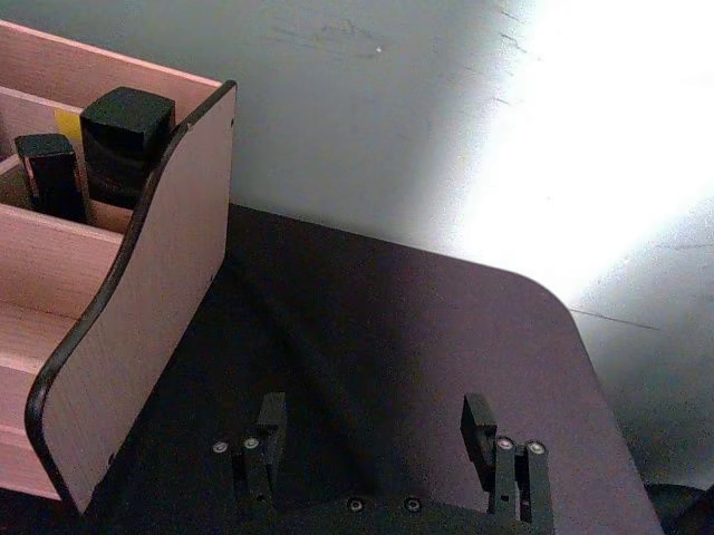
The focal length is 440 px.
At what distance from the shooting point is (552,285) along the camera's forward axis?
0.453 meters

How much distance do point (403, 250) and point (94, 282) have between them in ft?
0.860

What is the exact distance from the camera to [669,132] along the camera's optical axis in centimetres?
34.2

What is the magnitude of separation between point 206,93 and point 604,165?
314 mm

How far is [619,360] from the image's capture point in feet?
1.714

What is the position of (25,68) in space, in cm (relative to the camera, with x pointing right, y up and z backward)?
(-19.2, 11.7, -25.4)

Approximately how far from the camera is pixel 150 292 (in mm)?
205

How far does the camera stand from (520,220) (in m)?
0.403

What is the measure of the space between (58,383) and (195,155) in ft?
0.395

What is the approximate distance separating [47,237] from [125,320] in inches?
1.90

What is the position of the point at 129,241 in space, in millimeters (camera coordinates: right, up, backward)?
(-90, 11, -174)

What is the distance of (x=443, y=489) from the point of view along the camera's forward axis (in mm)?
245

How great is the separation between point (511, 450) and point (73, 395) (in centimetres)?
15.2

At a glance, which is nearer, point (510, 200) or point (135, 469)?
point (135, 469)

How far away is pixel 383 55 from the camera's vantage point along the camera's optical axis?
1.047 feet

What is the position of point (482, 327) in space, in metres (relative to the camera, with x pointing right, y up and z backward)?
(0.102, -0.048, -0.351)

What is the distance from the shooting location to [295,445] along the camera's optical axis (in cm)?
24.4

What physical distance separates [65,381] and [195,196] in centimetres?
11.5

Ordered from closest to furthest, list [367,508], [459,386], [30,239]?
[367,508] → [30,239] → [459,386]

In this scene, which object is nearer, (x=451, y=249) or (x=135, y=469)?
(x=135, y=469)

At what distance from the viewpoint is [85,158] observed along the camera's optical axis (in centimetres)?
18.1

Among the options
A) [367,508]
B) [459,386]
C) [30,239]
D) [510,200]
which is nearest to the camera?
[367,508]

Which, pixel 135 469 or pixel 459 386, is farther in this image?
pixel 459 386
